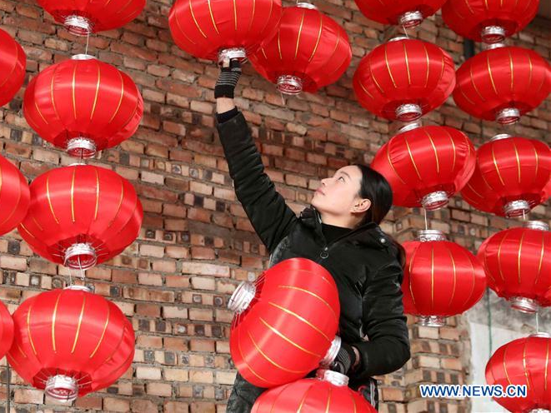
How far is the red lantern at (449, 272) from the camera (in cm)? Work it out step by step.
Edges: (436, 230), (436, 326)
Real span: about 33.4 cm
Span in pixels = 326 - 230 = 96 px
Focal length: about 880 px
Depth = focal length * real span / span in pixels = 880 * 33.4 / 96 = 306.2 cm
